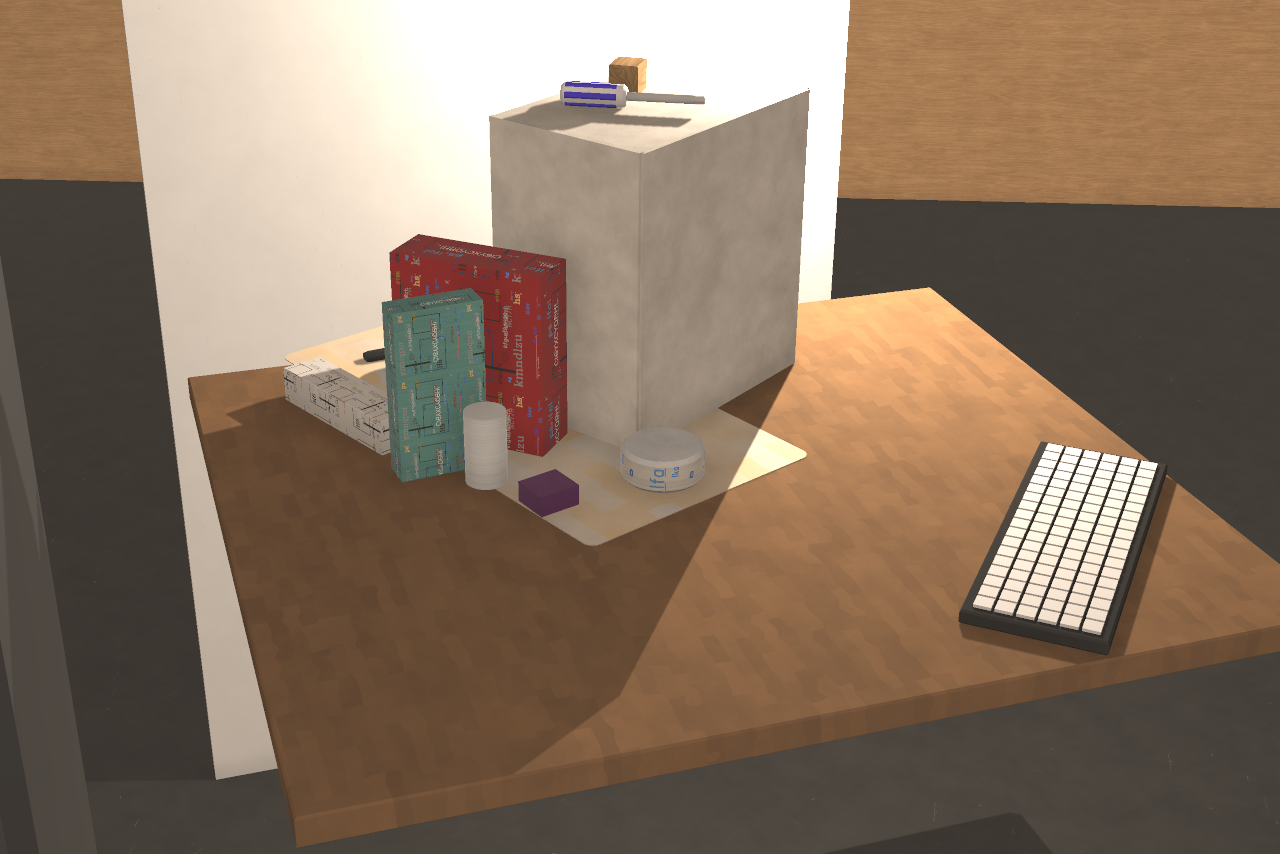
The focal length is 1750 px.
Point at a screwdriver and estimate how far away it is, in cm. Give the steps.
Pixel: (615, 95)
Edges: (560, 92), (704, 100)
Size in pixels = √((704 - 560)² + (100 - 92)²) = 144 px
Actual size ≈ 14.8 cm
Depth = focal length × actual size / size in pixels = 1750 × 14.8 / 144 = 179.9 cm
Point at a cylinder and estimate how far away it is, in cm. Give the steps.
Pixel: (485, 445)
Edges: (484, 402), (486, 489)
Size in pixels = √((486 - 484)² + (489 - 402)²) = 87 px
Actual size ≈ 8.7 cm
Depth = focal length × actual size / size in pixels = 1750 × 8.7 / 87 = 175.0 cm
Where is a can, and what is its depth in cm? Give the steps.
Pixel: (662, 459)
Edges: (621, 460), (704, 460)
Size in pixels = 704 - 621 = 83 px
Actual size ≈ 8.3 cm
Depth = focal length × actual size / size in pixels = 1750 × 8.3 / 83 = 175.0 cm
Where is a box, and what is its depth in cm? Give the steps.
Pixel: (340, 401)
Edges: (329, 423), (355, 377)
Size in pixels = √((355 - 329)² + (423 - 377)²) = 53 px
Actual size ≈ 5.7 cm
Depth = focal length × actual size / size in pixels = 1750 × 5.7 / 53 = 188.2 cm
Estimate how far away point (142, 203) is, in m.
4.87
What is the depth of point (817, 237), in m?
2.53
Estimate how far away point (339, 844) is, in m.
2.48
